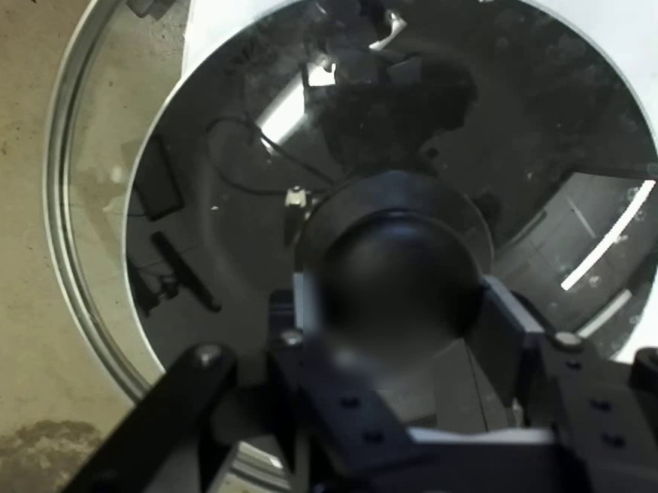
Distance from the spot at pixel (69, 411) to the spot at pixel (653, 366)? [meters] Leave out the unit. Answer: 1.384
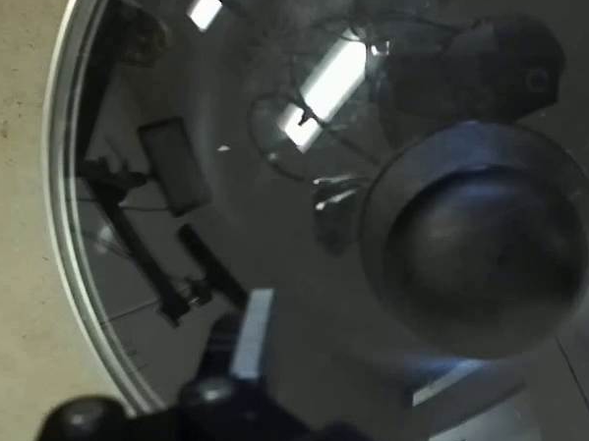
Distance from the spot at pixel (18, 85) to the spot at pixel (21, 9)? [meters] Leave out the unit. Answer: 0.112
